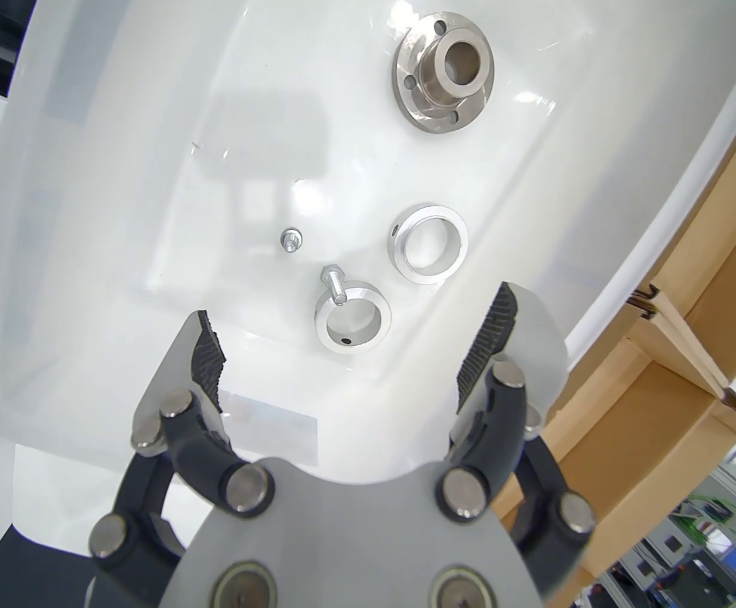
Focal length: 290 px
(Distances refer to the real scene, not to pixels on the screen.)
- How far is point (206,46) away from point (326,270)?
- They're about 12.4 centimetres apart.
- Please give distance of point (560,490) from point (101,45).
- ~24.0 centimetres
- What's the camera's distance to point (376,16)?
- Its depth is about 13.0 centimetres.
